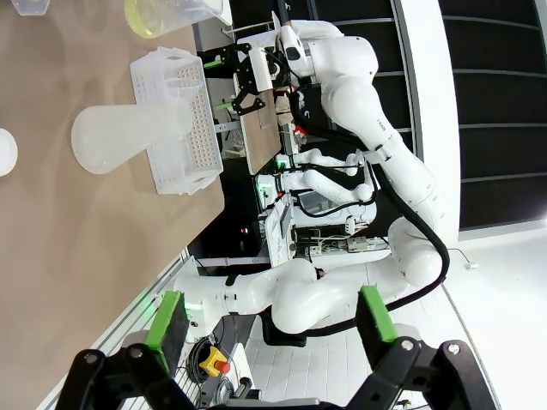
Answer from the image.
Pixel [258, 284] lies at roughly 0.798 m from the camera.
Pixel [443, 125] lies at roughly 3.909 m from the camera.
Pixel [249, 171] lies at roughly 1.931 m from the camera.
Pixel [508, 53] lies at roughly 3.465 m from the camera.
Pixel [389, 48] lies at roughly 4.000 m from the camera.
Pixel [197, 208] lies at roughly 0.765 m from the camera.
